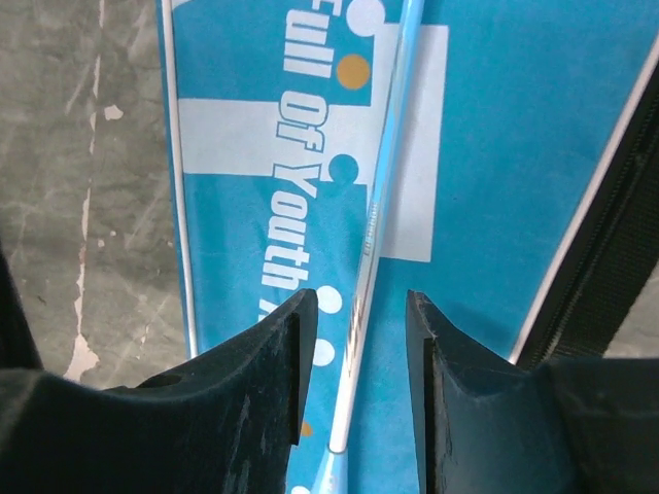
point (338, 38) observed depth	153mm
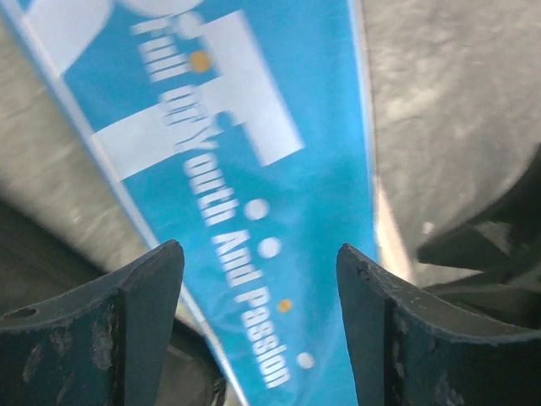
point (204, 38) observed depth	192mm
